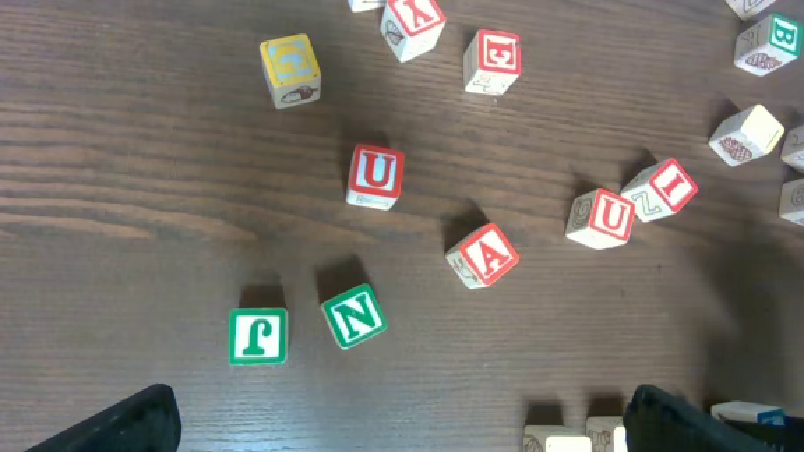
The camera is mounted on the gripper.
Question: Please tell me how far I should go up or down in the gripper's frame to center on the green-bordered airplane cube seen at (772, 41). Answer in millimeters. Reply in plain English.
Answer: It's 65 mm up in the gripper's frame.

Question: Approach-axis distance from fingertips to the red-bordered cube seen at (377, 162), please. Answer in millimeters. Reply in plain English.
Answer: Still 200 mm.

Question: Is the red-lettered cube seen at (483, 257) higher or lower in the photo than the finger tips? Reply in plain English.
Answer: The red-lettered cube seen at (483, 257) is higher in the photo.

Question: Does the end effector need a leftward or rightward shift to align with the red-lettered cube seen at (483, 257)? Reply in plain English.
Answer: Right, that's it.

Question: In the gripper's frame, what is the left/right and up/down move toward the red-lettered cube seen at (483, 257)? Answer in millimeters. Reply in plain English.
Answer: Move 53 mm right and 54 mm down.

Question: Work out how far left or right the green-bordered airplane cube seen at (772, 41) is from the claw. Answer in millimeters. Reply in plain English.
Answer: I'd say 293 mm right.

